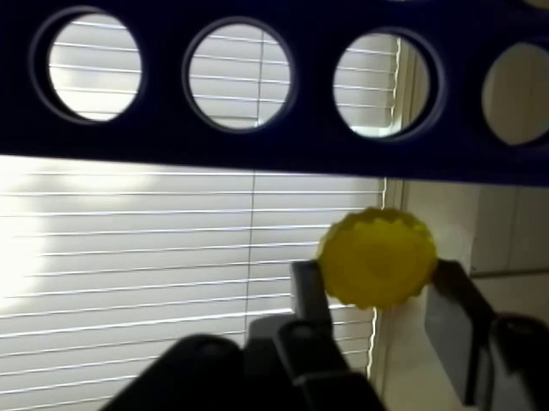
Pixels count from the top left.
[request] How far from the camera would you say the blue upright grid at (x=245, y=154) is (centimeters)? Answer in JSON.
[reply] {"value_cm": 15.1}
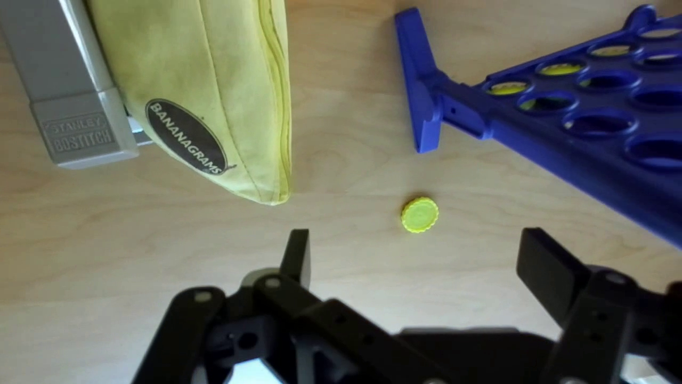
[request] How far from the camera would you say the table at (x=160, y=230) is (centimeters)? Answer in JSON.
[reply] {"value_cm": 27.3}
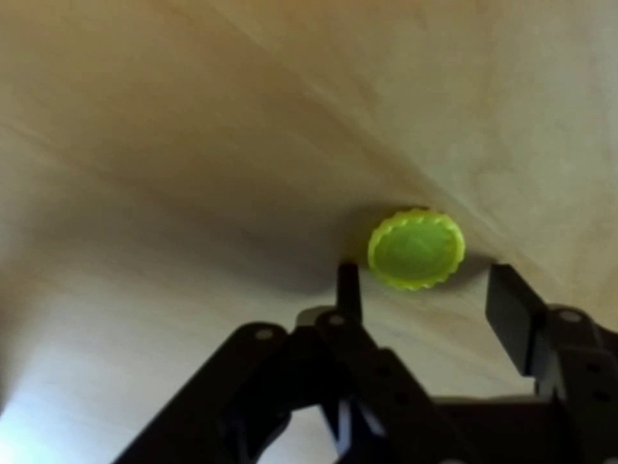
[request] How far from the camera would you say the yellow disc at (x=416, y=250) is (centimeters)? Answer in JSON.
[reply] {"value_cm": 15.3}
